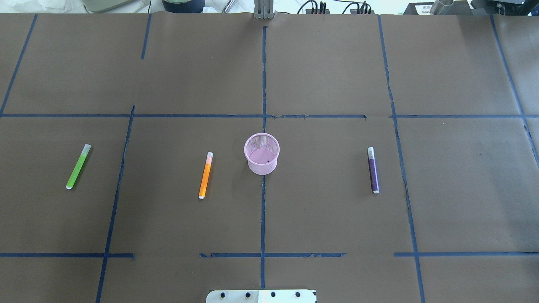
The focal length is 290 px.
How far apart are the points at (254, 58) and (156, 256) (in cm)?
66.2
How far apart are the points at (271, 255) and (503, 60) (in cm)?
98.4
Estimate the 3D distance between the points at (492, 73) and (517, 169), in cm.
33.1
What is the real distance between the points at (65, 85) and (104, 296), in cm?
64.9
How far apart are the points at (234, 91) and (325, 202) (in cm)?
43.9
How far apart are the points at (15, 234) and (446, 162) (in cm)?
118.6
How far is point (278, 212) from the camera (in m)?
0.80
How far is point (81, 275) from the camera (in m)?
0.73
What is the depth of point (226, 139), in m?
0.87
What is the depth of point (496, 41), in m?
1.01
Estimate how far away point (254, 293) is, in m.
0.71
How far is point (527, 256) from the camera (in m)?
0.76
